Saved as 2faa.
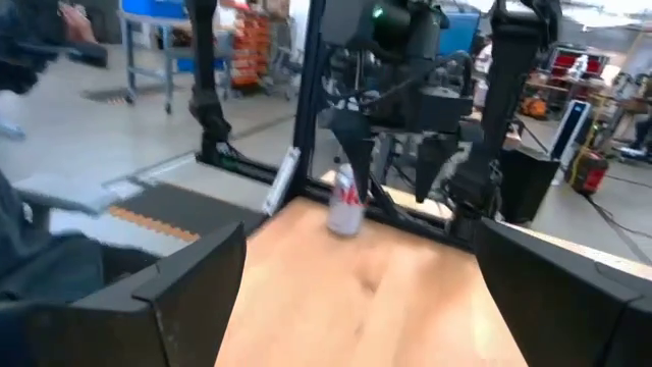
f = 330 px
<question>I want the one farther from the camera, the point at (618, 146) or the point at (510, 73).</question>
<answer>The point at (618, 146) lies farther out.</answer>
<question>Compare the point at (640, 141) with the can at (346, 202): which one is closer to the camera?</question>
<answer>The can at (346, 202), by the look of it.</answer>
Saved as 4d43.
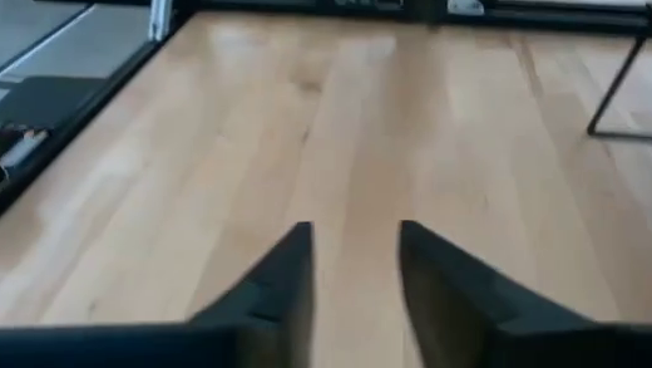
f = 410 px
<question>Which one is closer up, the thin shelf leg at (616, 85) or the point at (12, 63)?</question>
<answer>Looks like the thin shelf leg at (616, 85).</answer>
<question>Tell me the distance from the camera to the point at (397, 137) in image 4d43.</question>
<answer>Looks like 40.3cm.</answer>
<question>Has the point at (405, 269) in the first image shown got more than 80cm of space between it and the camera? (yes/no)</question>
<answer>no</answer>
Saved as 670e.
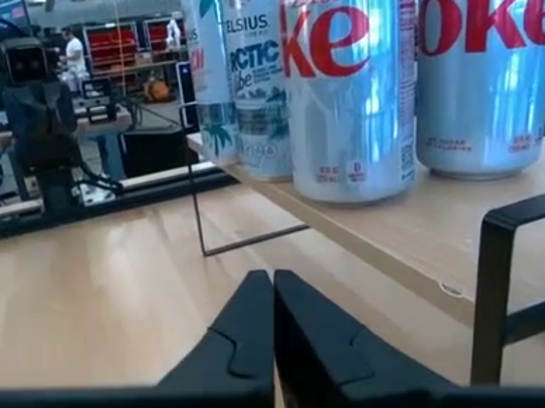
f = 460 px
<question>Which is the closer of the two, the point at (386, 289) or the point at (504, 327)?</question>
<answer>The point at (504, 327) is closer.</answer>
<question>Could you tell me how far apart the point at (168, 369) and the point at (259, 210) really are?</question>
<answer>That's roughly 34.3cm.</answer>
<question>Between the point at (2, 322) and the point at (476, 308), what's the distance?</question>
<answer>My estimate is 45.2cm.</answer>
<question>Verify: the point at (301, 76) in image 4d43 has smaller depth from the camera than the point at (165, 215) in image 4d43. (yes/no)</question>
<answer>no</answer>
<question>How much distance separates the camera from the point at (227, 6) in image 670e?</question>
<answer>About 27.8cm.</answer>
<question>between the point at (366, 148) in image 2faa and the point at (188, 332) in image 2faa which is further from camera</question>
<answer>The point at (366, 148) in image 2faa, it's more distant.</answer>
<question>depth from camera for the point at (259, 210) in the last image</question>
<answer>Its depth is about 66.9cm.</answer>
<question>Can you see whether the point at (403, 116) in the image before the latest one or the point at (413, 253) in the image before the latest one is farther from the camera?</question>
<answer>The point at (403, 116) in the image before the latest one, by depth.</answer>
